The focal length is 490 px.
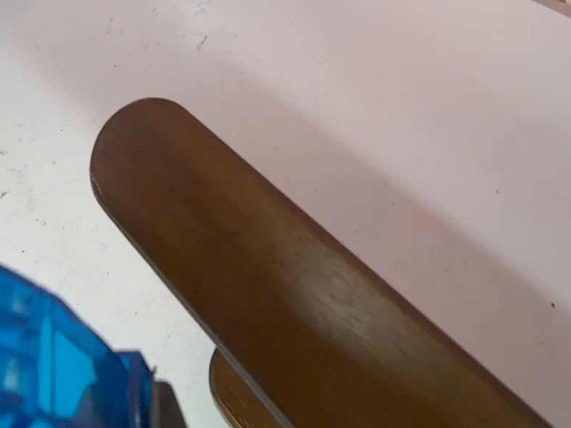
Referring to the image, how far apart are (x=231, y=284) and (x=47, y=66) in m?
0.306

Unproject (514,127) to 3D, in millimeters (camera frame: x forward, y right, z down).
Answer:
(393, 148, -59)

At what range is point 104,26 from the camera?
0.392m

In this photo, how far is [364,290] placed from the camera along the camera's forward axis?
0.500ft

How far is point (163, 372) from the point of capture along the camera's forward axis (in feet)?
0.936

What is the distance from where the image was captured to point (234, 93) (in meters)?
0.377

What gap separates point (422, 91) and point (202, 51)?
16.7cm

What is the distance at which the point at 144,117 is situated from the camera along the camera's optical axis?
17.1 centimetres

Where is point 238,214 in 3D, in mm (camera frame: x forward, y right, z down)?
(160, -16, 0)

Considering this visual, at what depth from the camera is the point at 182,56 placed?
386 mm

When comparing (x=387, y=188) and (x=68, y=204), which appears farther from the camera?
(x=387, y=188)

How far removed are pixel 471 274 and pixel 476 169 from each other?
71 mm

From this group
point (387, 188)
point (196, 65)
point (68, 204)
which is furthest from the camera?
point (196, 65)

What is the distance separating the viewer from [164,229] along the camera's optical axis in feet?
0.532

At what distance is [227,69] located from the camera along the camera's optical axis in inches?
15.23

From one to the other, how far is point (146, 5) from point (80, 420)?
0.404 m

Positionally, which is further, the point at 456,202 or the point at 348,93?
the point at 348,93

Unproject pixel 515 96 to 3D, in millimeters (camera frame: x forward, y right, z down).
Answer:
(406, 156, -82)

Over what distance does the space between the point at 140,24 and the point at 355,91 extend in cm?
18.6

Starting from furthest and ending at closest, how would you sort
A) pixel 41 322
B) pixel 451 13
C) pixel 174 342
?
1. pixel 451 13
2. pixel 174 342
3. pixel 41 322

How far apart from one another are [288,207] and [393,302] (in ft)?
0.120

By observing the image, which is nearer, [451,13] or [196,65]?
[196,65]

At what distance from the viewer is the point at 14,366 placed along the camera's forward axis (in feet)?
0.212
